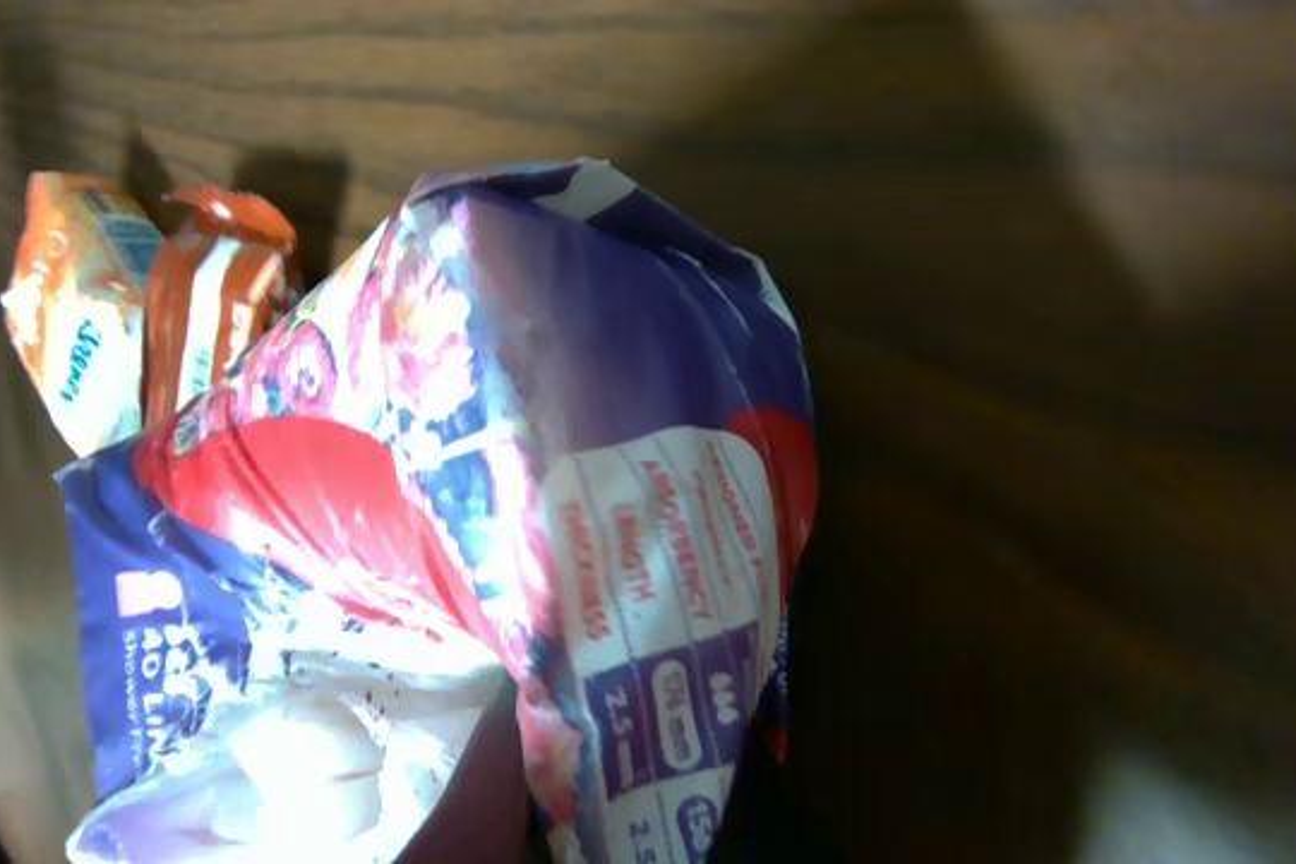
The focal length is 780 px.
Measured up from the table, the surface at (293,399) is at 51 millimeters.
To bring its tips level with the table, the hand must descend 31 millimeters.
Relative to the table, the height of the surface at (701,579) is 41 millimeters.
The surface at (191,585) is 55 millimeters above the table.
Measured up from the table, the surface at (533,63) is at 0 millimeters.
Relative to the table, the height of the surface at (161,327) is 22 millimeters.
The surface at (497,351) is 52 millimeters above the table.
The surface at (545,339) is 48 millimeters above the table.
